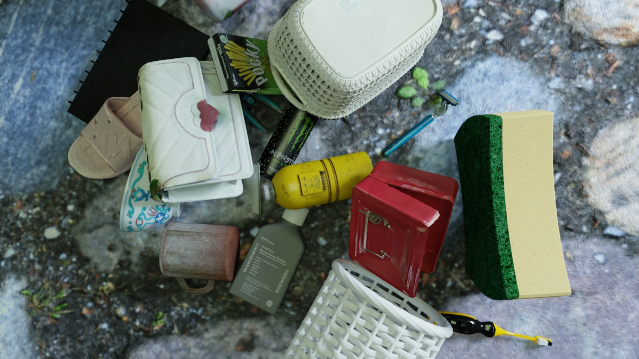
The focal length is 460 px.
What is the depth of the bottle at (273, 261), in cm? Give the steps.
Opposite edges: (304, 207), (257, 307)
Real span parallel to the image plane: about 17.8 cm
Span in pixels = sqrt((304 - 257)^2 + (307 - 207)^2) = 110 px
Distance = focal length * real span / span in pixels = 460 * 17.8 / 110 = 74.4 cm
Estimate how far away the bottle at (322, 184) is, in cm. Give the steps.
Opposite edges: (273, 189), (372, 170)
Real span parallel to the image plane: about 15.5 cm
Span in pixels = sqrt((372 - 273)^2 + (189 - 170)^2) = 101 px
Distance = focal length * real span / span in pixels = 460 * 15.5 / 101 = 70.6 cm
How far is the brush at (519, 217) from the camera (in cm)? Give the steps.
Opposite edges: (501, 113), (520, 298)
Real span parallel to the image plane: about 26.0 cm
Span in pixels = sqrt((520 - 501)^2 + (298 - 113)^2) = 186 px
Distance = focal length * real span / span in pixels = 460 * 26.0 / 186 = 64.3 cm
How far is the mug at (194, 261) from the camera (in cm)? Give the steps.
Opposite edges: (159, 257), (237, 257)
Real span parallel to the image plane: about 12.5 cm
Span in pixels = 237 - 159 = 78 px
Distance = focal length * real span / span in pixels = 460 * 12.5 / 78 = 73.7 cm
